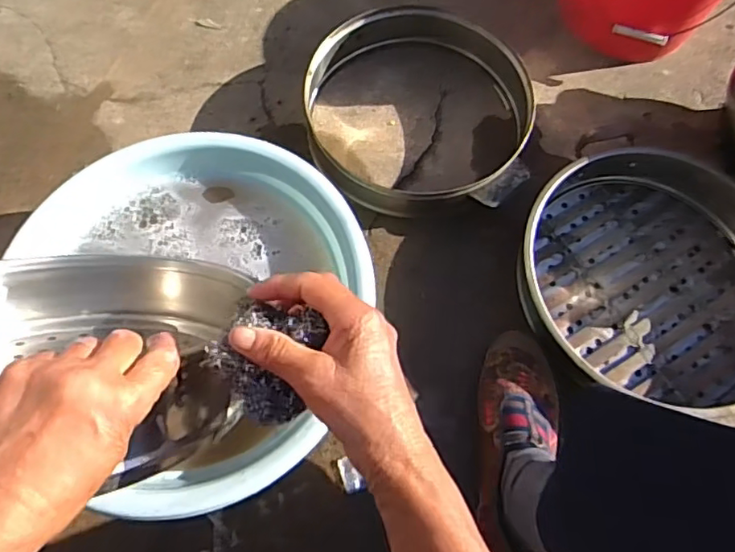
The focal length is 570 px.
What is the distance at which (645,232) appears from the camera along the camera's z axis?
0.74m

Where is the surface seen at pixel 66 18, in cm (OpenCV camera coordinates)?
(-48.0, -41.2, 84.9)

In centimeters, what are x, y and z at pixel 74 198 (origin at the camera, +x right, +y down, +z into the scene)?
(-32.7, -8.9, 62.2)

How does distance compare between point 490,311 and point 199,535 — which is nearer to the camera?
point 199,535

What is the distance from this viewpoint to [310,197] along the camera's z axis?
24.31 inches

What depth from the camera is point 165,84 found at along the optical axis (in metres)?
0.81

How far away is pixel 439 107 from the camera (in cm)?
80.3

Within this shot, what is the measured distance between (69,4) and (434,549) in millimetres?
953

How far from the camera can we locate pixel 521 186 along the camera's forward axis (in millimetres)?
702

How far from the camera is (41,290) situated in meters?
0.57

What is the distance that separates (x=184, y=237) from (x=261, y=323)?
339mm

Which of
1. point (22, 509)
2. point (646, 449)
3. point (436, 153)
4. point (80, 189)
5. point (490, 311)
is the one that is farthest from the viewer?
point (436, 153)

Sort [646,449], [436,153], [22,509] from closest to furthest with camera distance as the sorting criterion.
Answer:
1. [22,509]
2. [646,449]
3. [436,153]

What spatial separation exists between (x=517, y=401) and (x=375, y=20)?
0.52 metres

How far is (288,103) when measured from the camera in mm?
798

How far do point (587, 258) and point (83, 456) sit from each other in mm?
627

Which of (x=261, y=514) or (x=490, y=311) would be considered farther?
(x=490, y=311)

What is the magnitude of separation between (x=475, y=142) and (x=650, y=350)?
1.128 ft

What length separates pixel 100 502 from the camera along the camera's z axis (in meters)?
0.51

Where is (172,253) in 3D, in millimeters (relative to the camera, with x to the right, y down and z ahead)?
(-217, -28, 628)

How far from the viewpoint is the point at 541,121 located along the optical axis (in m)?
0.80

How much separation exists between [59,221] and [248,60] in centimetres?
37.4
